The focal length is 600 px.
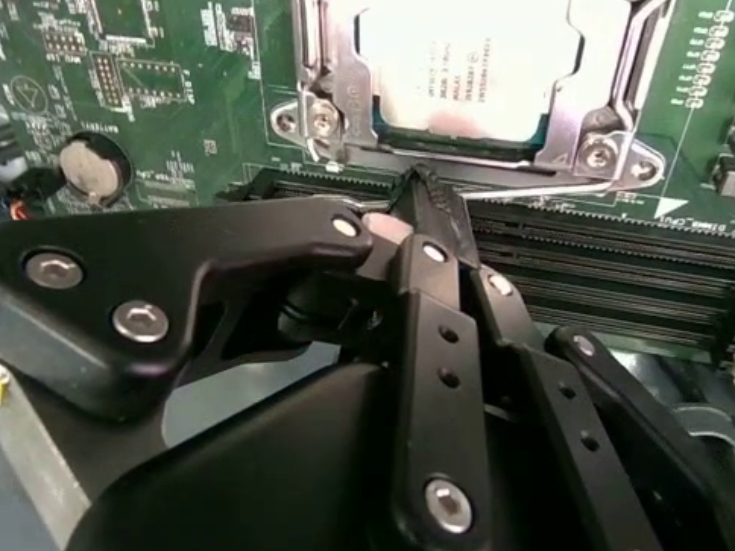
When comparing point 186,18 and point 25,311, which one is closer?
point 25,311

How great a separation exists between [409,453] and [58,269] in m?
0.049

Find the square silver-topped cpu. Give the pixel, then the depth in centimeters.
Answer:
(470, 37), 13.1 centimeters

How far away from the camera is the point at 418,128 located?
149 mm

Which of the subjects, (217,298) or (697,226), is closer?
(217,298)

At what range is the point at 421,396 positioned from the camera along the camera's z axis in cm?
7.9

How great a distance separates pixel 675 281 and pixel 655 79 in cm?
5.9

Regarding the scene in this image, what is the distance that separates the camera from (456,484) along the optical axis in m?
0.068

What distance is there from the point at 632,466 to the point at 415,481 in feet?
0.189

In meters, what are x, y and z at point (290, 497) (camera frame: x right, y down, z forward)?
(-0.009, 0.025, 0.068)

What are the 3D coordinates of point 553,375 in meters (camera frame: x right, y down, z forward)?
(0.031, 0.016, 0.099)

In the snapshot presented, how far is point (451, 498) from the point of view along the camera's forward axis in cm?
6.6

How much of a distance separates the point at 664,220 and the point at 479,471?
0.371 ft

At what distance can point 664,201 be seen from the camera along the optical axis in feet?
0.500

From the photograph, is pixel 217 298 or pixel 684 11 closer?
pixel 217 298

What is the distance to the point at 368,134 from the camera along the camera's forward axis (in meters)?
0.154

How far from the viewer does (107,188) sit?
0.633 ft

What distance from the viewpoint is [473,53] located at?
0.134 metres
